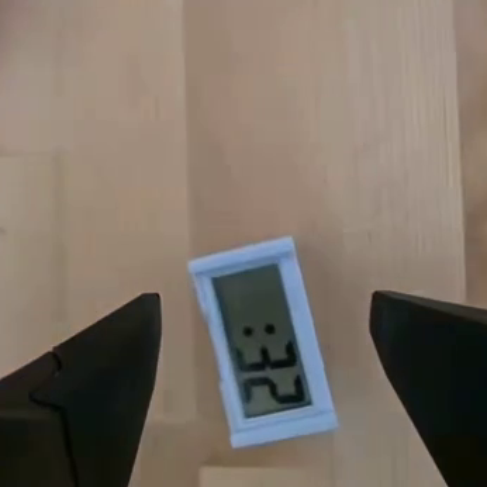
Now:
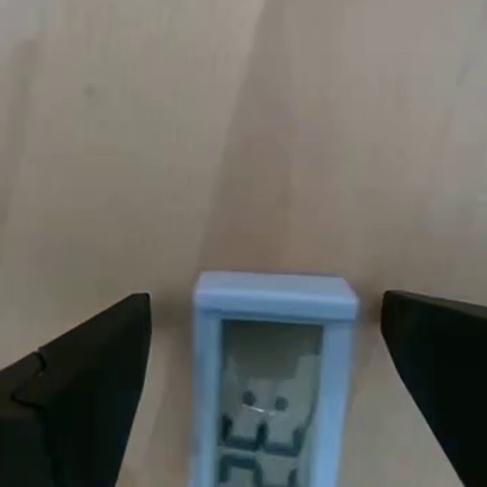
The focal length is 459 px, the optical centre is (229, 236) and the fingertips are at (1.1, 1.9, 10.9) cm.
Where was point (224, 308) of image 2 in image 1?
[210, 269]
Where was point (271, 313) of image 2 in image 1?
[240, 264]
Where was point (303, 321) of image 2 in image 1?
[262, 264]
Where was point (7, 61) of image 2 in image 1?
[47, 169]
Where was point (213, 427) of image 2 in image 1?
[229, 360]
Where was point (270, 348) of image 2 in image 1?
[249, 290]
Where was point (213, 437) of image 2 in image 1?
[231, 367]
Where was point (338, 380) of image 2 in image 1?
[301, 300]
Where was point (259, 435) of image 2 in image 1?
[264, 357]
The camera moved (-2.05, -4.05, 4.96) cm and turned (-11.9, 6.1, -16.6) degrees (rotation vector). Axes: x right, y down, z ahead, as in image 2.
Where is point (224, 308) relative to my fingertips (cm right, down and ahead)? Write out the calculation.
Same point in image 1: (210, 269)
Lens distortion: small
Without the rotation = (210, 269) rotated by (11.9, -6.1, 16.6) degrees = (166, 160)
Disparity in y = 160 - 308 = -148 px
Pixels from centre = 160 - 236 = -76 px
Depth = (focal length × move down - pixels from centre × move ahead) / disparity = (459 × (-4.05) - (-76) × 4.96) / (-148) = (-1858.95 - (-376.96)) / (-148) = -1481.99 / (-148) = 10.0 cm
Right of the camera = (x - centre x) × depth / focal length = (224 - 229) × 10.0 / 459 = -0.1 cm
Down from the camera = (y - centre y) × depth / focal length = (308 - 236) × 10.0 / 459 = 1.6 cm
From the fingertips = (right, down, depth) - fingertips = (-0.1, 1.6, 10.0) - (1.1, 1.9, 10.9) = (-1.2, -0.3, -0.9) cm
Between the fingers? yes
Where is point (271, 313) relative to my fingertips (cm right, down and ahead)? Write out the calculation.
Same point in image 1: (240, 264)
Lens distortion: small
Without the rotation = (240, 264) rotated by (11.9, -6.1, 16.6) degrees = (197, 164)
Disparity in y = 164 - 313 = -149 px
Pixels from centre = 164 - 236 = -72 px
Depth = (focal length × move down - pixels from centre × move ahead) / disparity = (459 × (-4.05) - (-72) × 4.96) / (-149) = (-1858.95 - (-357.12)) / (-149) = -1501.83 / (-149) = 10.1 cm
Right of the camera = (x - centre x) × depth / focal length = (271 - 229) × 10.1 / 459 = 0.9 cm
Down from the camera = (y - centre y) × depth / focal length = (313 - 236) × 10.1 / 459 = 1.7 cm
From the fingertips = (right, down, depth) - fingertips = (0.9, 1.7, 10.1) - (1.1, 1.9, 10.9) = (-0.2, -0.2, -0.8) cm
Between the fingers? yes
